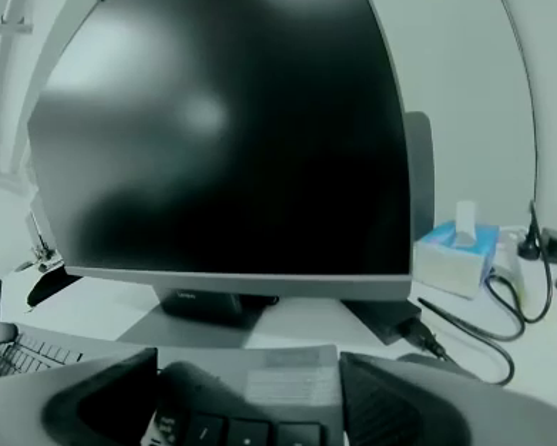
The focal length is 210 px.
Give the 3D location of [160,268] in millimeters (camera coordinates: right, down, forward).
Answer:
(-116, 44, 187)

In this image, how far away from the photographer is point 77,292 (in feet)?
1.564

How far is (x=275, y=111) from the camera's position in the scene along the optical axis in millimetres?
118

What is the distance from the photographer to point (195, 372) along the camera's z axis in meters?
0.094

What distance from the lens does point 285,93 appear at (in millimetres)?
114

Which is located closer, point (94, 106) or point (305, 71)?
point (305, 71)

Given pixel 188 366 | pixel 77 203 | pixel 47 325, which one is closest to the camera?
pixel 188 366

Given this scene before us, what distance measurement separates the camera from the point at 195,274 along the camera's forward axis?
6.74 inches

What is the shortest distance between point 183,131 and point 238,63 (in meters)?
0.060

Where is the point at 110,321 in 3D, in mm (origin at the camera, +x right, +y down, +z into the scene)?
(-329, 192, 318)

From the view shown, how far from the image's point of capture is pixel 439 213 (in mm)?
587

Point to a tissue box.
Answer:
(456,258)

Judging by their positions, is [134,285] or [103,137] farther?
[134,285]

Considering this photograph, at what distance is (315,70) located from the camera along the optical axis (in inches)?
4.17

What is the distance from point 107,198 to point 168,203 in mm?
99

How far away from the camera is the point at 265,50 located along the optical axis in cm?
10.9

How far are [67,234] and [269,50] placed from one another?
0.390m

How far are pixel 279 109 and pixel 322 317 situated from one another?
0.259 meters
